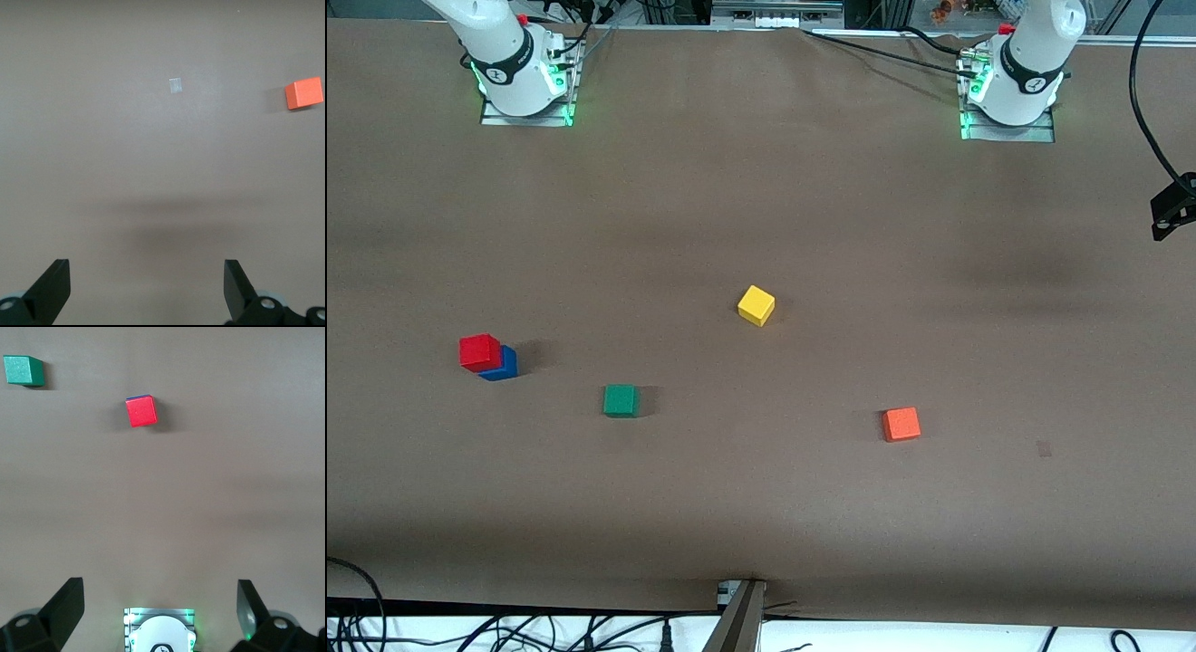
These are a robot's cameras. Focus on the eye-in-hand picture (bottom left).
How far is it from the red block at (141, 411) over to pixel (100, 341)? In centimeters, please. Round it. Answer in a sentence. The distance of the red block at (141, 411) from pixel (100, 341) is about 18 centimeters.
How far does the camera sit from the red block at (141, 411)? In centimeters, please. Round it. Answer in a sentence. From the viewpoint of this photo, the red block at (141, 411) is 51 centimeters away.
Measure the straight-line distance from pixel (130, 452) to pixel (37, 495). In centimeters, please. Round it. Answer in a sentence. Pixel (130, 452) and pixel (37, 495) are 25 centimeters apart.
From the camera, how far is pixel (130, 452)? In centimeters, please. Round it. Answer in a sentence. The image puts pixel (130, 452) at a depth of 60 centimeters.
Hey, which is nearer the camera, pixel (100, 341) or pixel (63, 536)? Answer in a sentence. Between pixel (100, 341) and pixel (63, 536), the one closer to the camera is pixel (100, 341).
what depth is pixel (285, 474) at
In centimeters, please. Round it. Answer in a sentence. Looking through the camera, pixel (285, 474) is about 60 centimeters away.
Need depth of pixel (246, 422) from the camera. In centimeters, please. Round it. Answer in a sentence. The image puts pixel (246, 422) at a depth of 57 centimeters.
